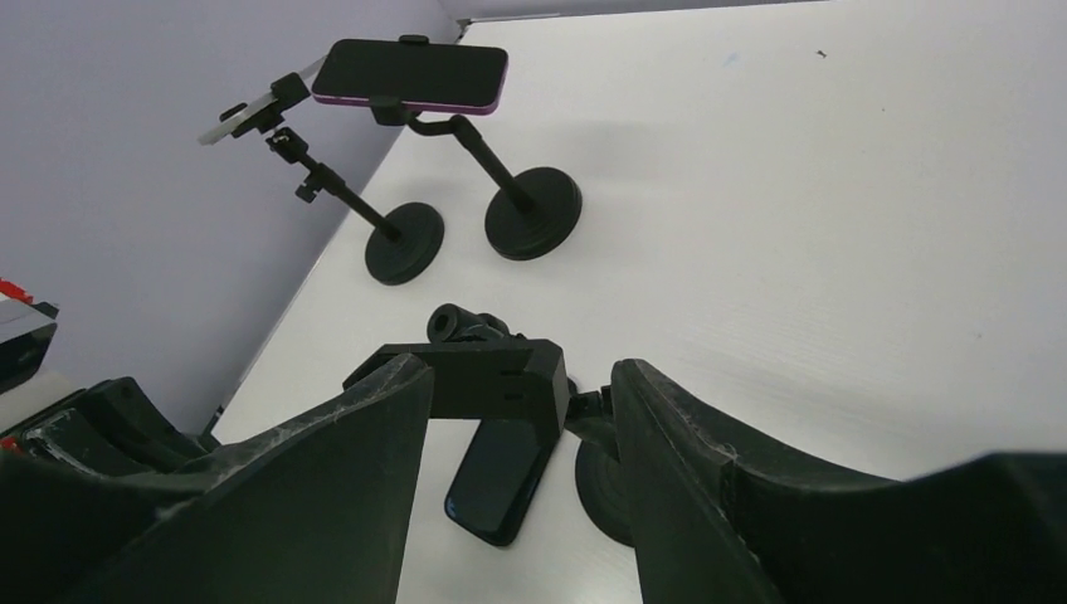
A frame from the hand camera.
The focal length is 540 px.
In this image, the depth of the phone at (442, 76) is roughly 42 cm.
